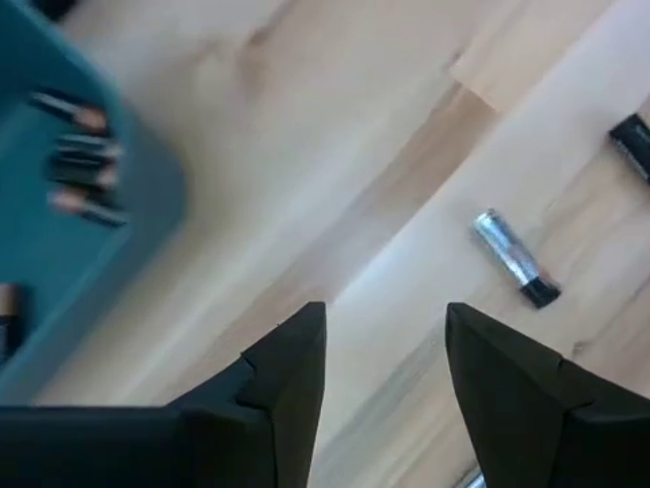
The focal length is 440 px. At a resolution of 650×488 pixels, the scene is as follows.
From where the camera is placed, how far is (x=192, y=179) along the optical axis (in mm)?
234

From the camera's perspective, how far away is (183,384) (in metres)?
0.222

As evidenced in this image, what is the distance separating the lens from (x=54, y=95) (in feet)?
0.779

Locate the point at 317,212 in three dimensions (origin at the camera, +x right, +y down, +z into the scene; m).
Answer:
(-0.003, -0.016, 0.220)

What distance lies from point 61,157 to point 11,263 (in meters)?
0.067

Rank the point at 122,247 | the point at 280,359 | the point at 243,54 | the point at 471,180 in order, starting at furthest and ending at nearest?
the point at 243,54, the point at 471,180, the point at 122,247, the point at 280,359

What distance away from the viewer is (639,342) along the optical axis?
0.187m

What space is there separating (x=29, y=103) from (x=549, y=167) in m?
0.275

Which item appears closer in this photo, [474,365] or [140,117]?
[474,365]

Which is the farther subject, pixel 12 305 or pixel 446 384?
pixel 12 305

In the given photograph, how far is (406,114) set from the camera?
0.218m

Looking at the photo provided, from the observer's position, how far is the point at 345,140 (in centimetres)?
22.2

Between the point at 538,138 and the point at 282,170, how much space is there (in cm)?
12.6

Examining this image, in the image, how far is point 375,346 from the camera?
8.17 inches

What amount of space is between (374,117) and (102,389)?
0.644 feet

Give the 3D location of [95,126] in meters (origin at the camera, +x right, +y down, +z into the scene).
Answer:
(-0.117, -0.060, 0.230)

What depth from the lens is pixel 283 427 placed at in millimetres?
62
